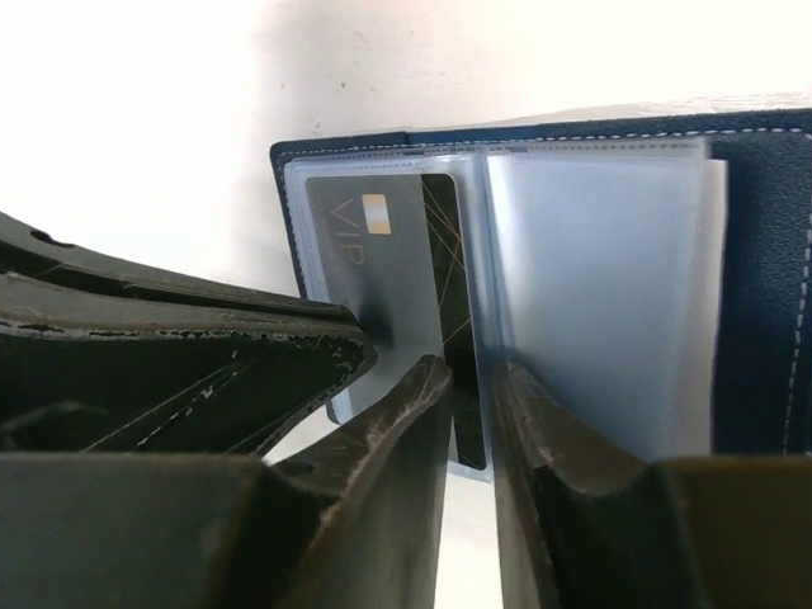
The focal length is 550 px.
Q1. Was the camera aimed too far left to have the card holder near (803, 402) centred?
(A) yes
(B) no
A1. (A) yes

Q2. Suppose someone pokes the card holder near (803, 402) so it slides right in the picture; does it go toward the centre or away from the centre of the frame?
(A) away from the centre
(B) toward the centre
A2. (A) away from the centre

